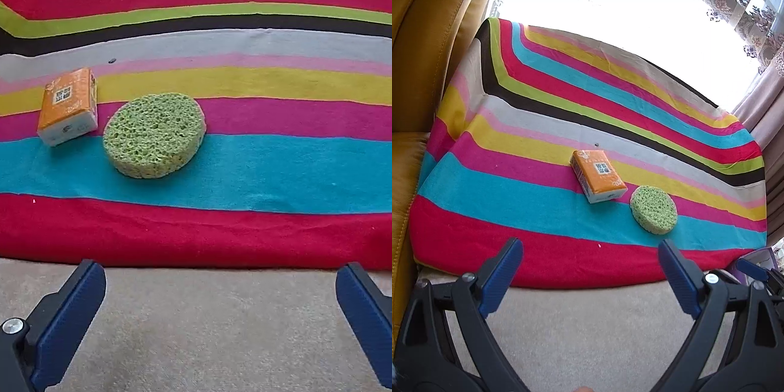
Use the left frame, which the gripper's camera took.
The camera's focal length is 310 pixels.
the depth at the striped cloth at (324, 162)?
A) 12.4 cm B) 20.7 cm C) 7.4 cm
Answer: B)
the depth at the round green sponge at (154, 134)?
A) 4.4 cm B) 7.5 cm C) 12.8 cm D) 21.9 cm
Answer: D)
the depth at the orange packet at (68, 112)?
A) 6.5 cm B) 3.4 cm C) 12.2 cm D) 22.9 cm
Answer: D)
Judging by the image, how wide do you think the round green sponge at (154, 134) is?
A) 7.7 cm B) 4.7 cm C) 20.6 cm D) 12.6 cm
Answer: A)
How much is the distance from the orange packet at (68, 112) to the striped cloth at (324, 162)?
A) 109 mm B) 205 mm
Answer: B)
